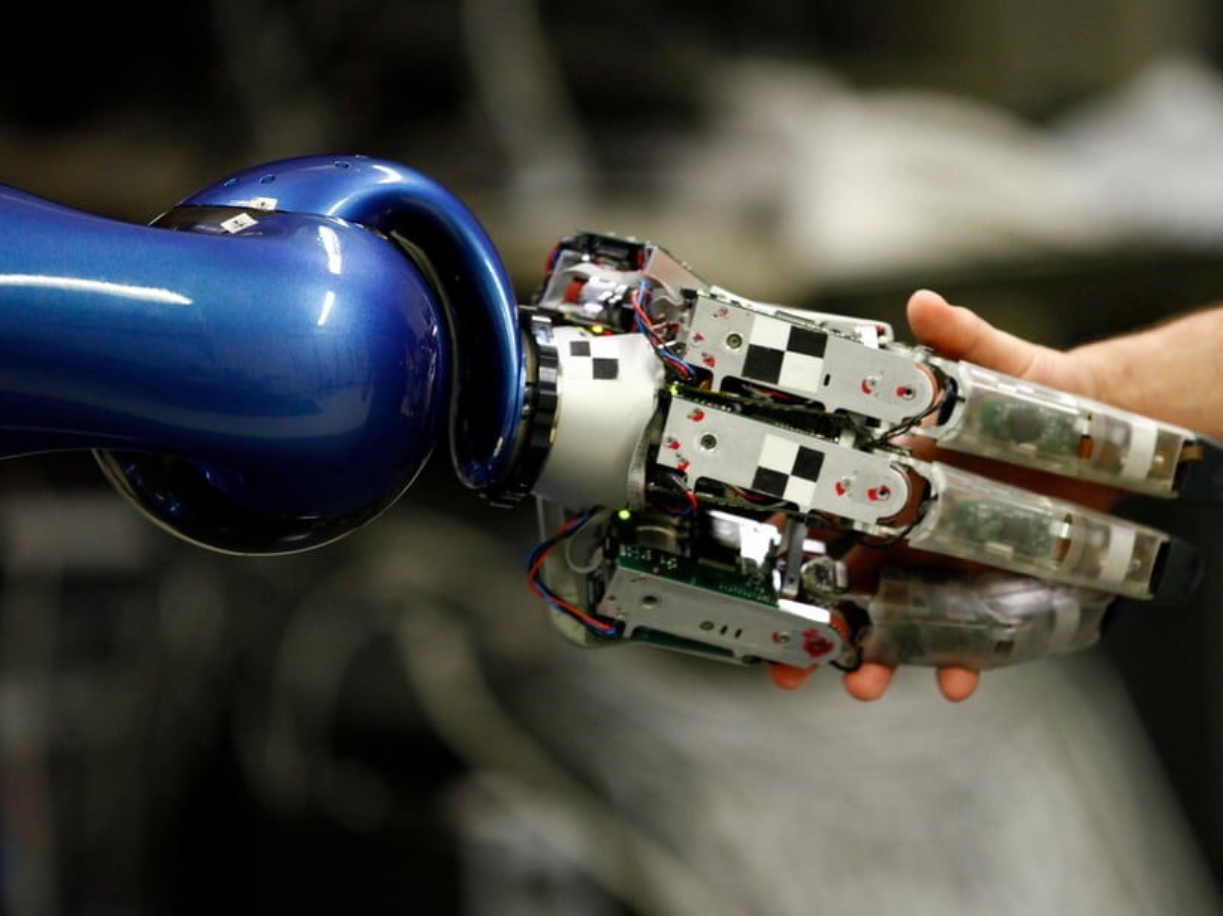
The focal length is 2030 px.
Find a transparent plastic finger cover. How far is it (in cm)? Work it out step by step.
Pixel: (1036, 532)
Edges: (929, 505), (1153, 567)
Size in the image = sqrt((1153 - 929)**2 + (567 - 505)**2) = 232 px
True size ~ 7.5 cm
Depth = focal length * true size / size in the image = 2030 * 7.5 / 232 = 65.6 cm
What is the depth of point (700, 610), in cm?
62.4
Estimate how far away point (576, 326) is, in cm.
61.3
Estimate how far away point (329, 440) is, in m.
0.54
